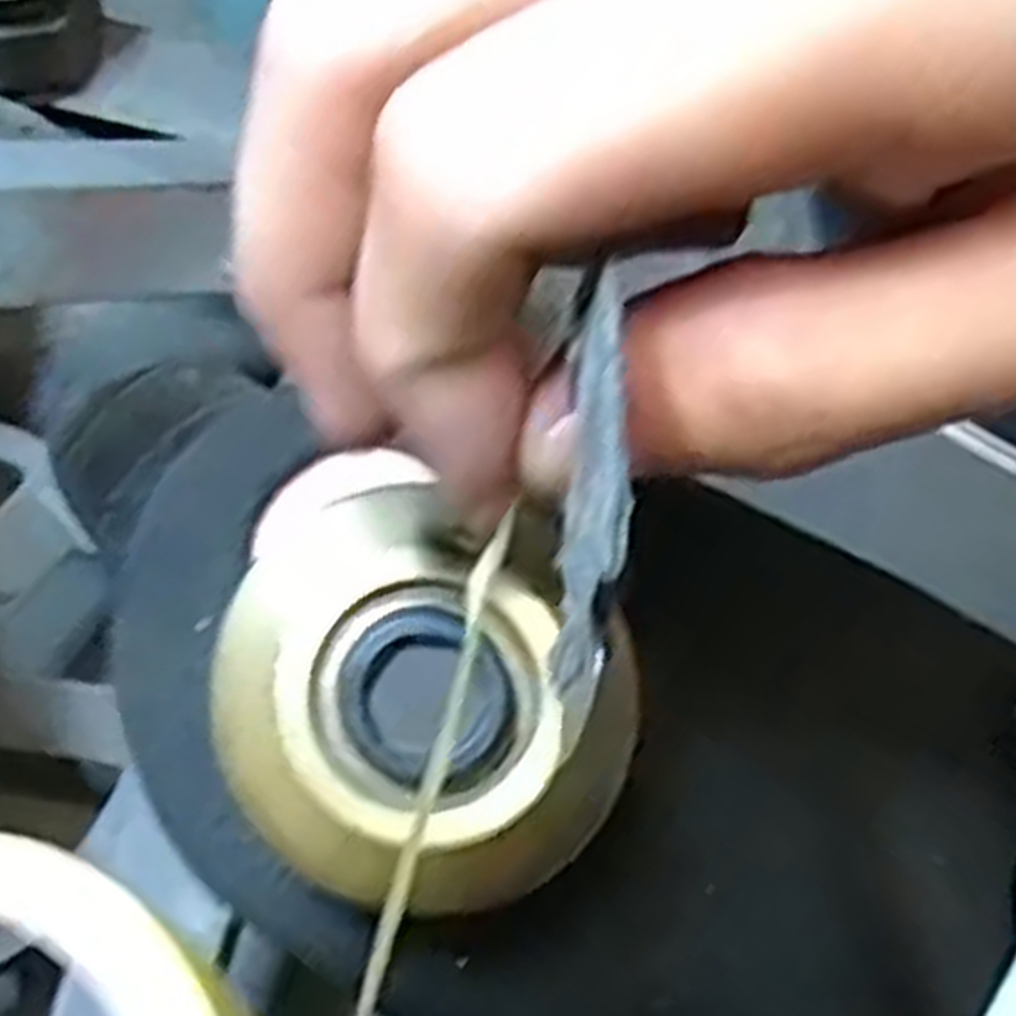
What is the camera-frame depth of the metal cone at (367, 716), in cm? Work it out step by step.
Edges: (423, 482), (423, 917)
Physical size across the view ≈ 6.4 cm
Size in pixels = 917 - 482 = 435 px
Focal length ≈ 1410 px
Depth = focal length * physical size / size in pixels = 1410 * 6.4 / 435 = 20.7 cm
